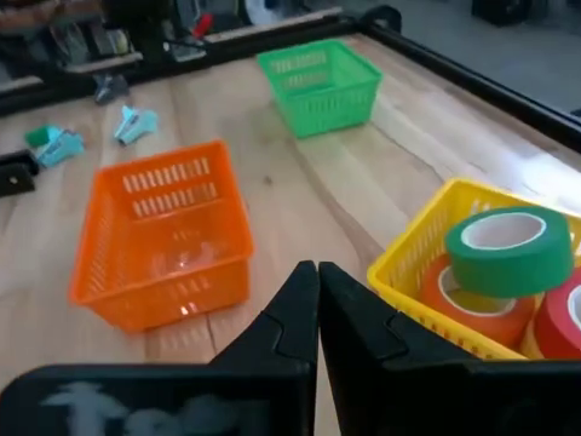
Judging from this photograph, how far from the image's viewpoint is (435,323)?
0.648 ft

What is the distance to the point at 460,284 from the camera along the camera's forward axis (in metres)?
0.210

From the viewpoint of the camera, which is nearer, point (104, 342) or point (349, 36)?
point (104, 342)

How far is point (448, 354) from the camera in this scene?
0.061 meters

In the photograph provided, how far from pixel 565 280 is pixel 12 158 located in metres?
0.513

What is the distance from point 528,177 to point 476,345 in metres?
0.225

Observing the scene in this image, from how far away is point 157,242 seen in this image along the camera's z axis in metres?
0.334

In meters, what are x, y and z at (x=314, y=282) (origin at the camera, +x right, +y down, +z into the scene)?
(0.005, 0.015, 0.090)

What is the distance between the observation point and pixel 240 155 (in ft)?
1.415

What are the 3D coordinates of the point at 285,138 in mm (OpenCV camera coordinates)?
(-6, -90, 448)

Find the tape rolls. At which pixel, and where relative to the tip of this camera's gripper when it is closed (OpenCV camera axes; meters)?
[506, 248], offset (0.096, -0.004, 0.083)

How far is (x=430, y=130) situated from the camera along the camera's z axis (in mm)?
426

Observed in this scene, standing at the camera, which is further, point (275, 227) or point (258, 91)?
point (258, 91)

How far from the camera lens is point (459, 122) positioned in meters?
0.429

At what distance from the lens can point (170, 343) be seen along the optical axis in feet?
0.860

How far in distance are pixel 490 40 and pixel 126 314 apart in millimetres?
2835

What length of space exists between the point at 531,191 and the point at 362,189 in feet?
0.465

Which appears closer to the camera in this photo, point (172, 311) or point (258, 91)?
point (172, 311)
